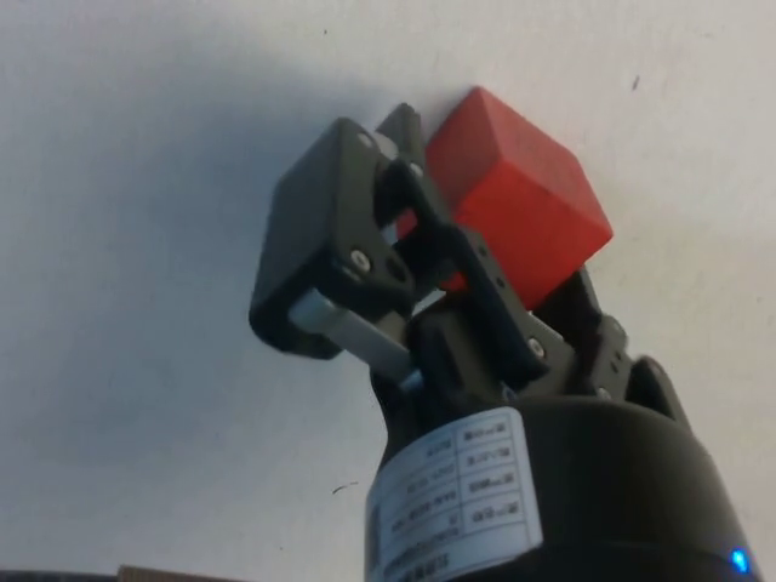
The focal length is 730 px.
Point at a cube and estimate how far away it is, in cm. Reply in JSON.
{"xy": [515, 199], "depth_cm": 22.2}
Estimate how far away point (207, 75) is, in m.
0.247
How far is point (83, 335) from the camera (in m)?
0.318
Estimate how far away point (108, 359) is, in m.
0.328
